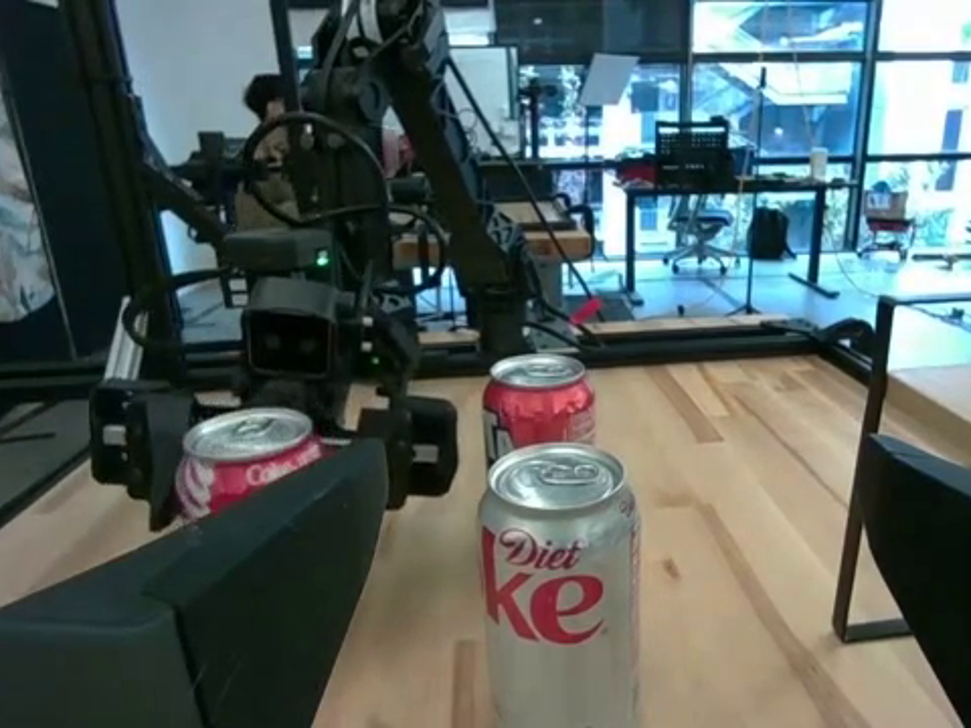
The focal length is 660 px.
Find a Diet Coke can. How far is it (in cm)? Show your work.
Pixel: (559, 506)
Edges: (484, 585), (638, 585)
Size in the image = 638 − 484 = 154 px
Physical size ≈ 5.9 cm
Depth = focal length × physical size / size in the image = 660 × 5.9 / 154 = 25.3 cm
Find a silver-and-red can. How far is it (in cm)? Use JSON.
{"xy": [247, 445], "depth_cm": 27.2}
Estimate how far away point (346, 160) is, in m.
0.455
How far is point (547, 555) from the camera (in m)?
0.231
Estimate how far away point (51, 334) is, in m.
2.793
